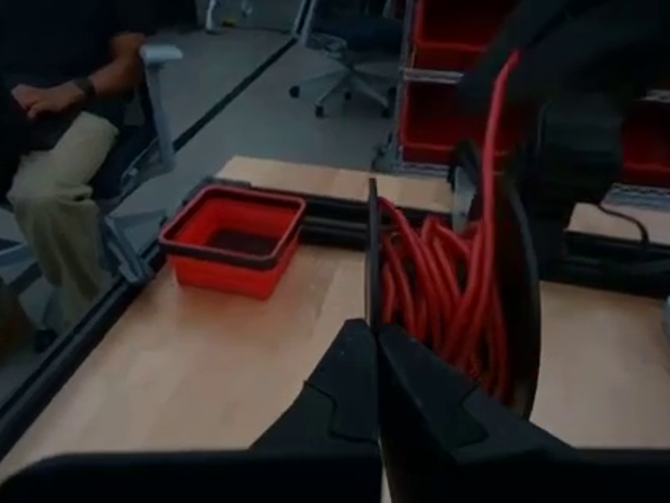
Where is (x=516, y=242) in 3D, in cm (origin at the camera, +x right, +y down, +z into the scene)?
(4.3, -0.2, 12.2)

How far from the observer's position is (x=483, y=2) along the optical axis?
163.3cm

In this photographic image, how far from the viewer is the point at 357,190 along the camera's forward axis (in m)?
0.65

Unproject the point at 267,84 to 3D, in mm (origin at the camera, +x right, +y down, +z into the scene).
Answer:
(-461, -1130, 3462)

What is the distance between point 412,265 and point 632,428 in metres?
0.34

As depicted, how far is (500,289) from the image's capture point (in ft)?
0.40

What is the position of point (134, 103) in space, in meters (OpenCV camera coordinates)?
(-0.602, -0.444, 1.529)

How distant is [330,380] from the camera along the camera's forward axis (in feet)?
0.25

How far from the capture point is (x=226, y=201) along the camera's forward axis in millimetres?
542

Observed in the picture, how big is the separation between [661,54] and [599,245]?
39.6cm

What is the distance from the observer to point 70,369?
15.52 inches

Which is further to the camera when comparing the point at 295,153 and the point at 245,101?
the point at 245,101

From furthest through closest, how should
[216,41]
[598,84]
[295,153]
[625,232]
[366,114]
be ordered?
[216,41] → [366,114] → [295,153] → [625,232] → [598,84]

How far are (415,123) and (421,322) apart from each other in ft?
6.00

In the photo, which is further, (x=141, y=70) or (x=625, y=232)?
(x=141, y=70)

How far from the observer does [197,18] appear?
4572mm

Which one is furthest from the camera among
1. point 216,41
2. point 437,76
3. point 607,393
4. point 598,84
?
point 216,41

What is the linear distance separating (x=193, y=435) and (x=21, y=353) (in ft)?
4.42

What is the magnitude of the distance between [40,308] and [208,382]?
4.688ft

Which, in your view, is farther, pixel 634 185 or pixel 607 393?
pixel 634 185

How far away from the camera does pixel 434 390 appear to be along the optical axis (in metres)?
0.07

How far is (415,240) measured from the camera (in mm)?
126

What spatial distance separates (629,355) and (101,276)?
3.719ft
